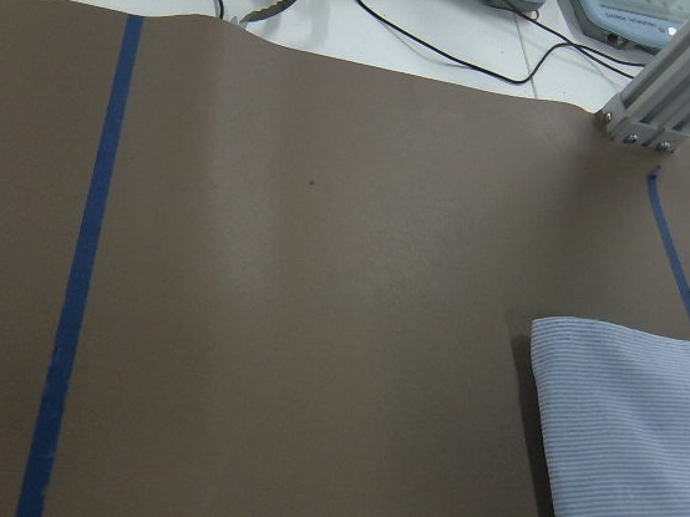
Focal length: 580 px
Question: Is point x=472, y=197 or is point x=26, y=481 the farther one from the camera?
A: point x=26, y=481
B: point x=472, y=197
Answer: B: point x=472, y=197

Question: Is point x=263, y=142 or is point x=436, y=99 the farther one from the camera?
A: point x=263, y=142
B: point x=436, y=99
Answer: B: point x=436, y=99

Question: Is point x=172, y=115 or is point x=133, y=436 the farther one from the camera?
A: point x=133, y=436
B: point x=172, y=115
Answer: B: point x=172, y=115

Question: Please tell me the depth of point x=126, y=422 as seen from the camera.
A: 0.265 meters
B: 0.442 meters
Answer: A: 0.265 meters

